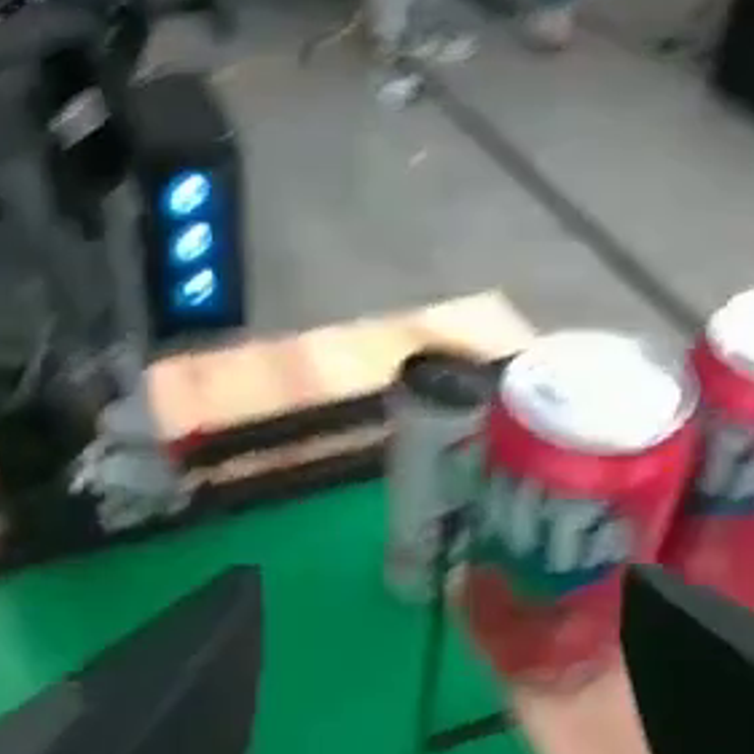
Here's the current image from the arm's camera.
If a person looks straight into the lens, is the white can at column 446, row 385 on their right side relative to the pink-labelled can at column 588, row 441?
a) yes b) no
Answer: a) yes
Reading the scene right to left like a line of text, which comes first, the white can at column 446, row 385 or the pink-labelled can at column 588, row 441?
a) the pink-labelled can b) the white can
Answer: a) the pink-labelled can
